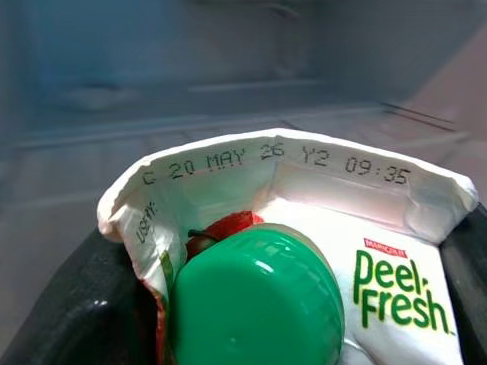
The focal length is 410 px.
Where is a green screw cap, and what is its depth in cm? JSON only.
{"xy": [282, 275], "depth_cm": 6.1}
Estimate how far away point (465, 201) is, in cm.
7.5
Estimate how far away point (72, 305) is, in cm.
5.8
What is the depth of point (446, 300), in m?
0.07
